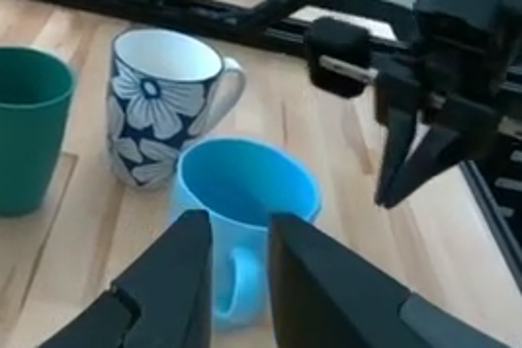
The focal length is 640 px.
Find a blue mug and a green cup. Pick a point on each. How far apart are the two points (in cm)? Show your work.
Blue mug: at (174, 85), depth ~ 44.7 cm
Green cup: at (14, 81), depth ~ 45.3 cm
Offset across the image ~ 11.5 cm
Depth offset = 45.3 - 44.7 = 0.6 cm
Distance = sqrt(offset across the image**2 + depth offset**2) = sqrt(11.5**2 + 0.6**2) = 11.5 cm
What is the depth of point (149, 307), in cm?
7.0
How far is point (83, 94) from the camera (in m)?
0.606
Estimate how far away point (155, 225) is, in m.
0.479
